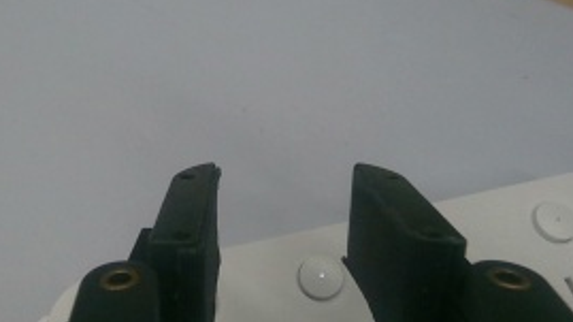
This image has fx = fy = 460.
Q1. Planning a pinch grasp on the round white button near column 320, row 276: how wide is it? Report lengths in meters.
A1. 0.014 metres

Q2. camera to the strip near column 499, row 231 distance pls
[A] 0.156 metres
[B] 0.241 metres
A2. [A] 0.156 metres

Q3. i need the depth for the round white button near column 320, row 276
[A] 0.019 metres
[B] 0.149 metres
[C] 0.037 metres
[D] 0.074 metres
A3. [B] 0.149 metres

